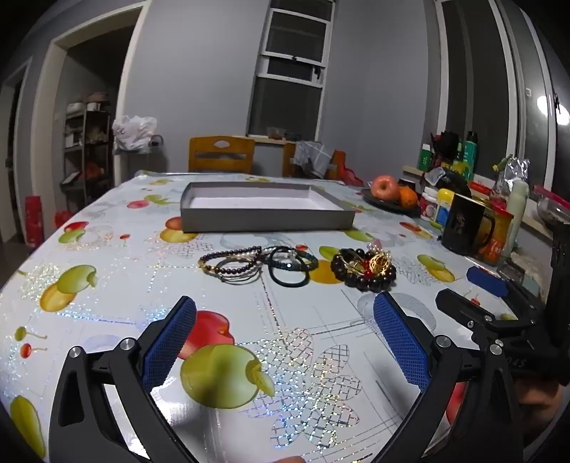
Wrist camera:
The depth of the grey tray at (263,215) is 32.1 centimetres.
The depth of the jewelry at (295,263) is 26.1 centimetres.
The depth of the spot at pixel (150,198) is 41.9 centimetres.
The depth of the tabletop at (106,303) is 14.3 centimetres.
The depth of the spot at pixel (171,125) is 118.0 centimetres.
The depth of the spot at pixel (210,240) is 28.6 centimetres.
